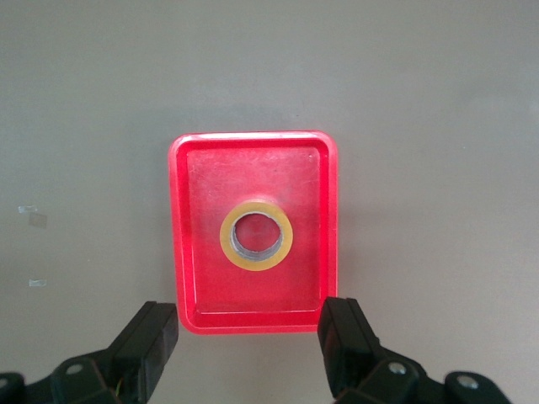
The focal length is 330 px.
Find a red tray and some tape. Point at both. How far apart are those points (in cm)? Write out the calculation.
Red tray: at (253, 195), depth ~ 54.5 cm
Tape: at (249, 260), depth ~ 51.0 cm
Gap in the image plane ~ 10.2 cm
Depth gap = 54.5 - 51.0 = 3.5 cm
Total distance = sqrt(gap in the image plane**2 + depth gap**2) = sqrt(10.2**2 + 3.5**2) = 10.8 cm
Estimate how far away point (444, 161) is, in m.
0.54
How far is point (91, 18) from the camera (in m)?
0.51
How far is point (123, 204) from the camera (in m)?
0.55
